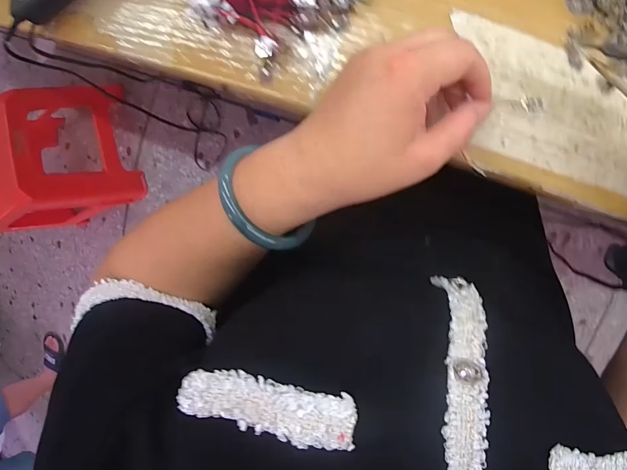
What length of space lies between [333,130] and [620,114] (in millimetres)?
205

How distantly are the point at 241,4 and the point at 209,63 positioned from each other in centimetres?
5.4

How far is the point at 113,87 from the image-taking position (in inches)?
43.17

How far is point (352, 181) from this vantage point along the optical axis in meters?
0.210

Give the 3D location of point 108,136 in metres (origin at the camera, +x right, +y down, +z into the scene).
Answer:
(-0.605, -0.253, 1.052)

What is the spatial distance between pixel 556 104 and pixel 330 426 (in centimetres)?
24.0

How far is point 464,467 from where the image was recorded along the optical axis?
0.539ft

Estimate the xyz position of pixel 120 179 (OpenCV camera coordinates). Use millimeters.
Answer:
(-594, -146, 1134)

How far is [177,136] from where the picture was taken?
1.141m

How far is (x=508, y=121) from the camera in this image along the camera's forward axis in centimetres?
23.8

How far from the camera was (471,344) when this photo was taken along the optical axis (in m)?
0.203

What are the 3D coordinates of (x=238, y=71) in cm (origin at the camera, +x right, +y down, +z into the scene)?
(-5.7, -11.1, 27.0)

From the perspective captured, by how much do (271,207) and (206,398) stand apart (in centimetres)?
11.0

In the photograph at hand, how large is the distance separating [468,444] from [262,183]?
0.174m

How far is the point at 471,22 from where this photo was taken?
228mm

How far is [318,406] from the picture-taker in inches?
6.91

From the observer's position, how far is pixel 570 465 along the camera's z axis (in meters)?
0.164
